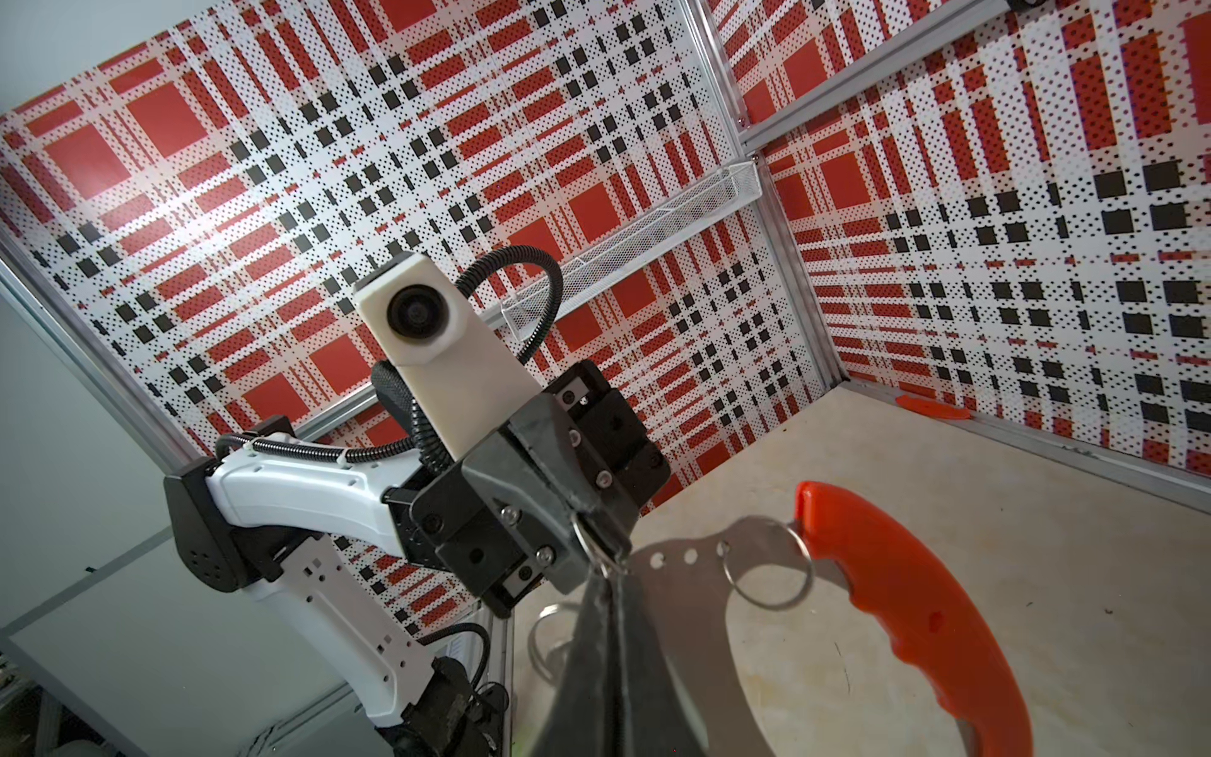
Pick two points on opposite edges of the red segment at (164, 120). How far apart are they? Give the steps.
Physical size ≈ 6.7 cm
Edges: (146, 133), (188, 106)
Size in pixels = sqrt((188 - 146)^2 + (133 - 106)^2) = 50 px
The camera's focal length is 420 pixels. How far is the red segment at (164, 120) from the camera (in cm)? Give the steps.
Depth = focal length * physical size / size in pixels = 420 * 6.7 / 50 = 56.3 cm
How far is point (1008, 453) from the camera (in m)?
0.515
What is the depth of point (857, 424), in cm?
69.2
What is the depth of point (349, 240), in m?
0.664
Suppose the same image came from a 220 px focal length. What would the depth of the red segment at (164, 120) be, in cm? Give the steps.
Depth = focal length * physical size / size in pixels = 220 * 6.7 / 50 = 29.5 cm
